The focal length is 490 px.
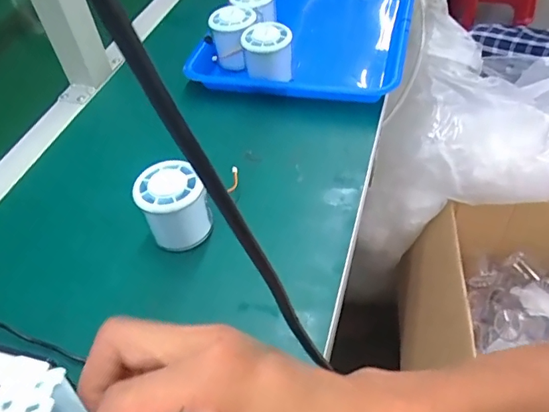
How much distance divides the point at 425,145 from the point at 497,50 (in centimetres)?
33.2

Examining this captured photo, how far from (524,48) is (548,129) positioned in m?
0.233

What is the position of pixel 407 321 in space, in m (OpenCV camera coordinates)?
(0.249, 0.217, 0.913)

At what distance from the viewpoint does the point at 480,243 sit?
0.890 metres

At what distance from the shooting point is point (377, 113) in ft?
1.753

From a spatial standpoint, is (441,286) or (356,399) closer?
(356,399)

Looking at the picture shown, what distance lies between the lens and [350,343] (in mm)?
920

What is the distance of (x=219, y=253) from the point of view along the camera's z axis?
1.352ft

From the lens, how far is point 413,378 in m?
0.281

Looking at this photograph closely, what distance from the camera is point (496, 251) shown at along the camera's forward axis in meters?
0.905

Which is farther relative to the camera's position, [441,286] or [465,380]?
[441,286]

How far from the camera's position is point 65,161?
535 mm

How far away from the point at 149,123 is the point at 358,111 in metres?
0.233

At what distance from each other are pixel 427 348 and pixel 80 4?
0.770 meters

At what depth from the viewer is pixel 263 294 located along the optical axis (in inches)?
15.05

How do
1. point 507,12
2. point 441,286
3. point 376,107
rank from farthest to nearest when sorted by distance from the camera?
point 507,12, point 441,286, point 376,107

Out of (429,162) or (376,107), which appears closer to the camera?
(376,107)

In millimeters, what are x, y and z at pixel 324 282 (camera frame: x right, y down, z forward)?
(40, 61, 388)

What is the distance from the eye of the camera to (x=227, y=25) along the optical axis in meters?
0.568

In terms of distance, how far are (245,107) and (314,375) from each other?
14.29 inches

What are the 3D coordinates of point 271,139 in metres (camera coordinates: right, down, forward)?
(-0.003, -0.069, 0.512)

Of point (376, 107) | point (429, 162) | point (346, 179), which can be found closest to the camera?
point (346, 179)

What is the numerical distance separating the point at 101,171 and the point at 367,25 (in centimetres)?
55.3
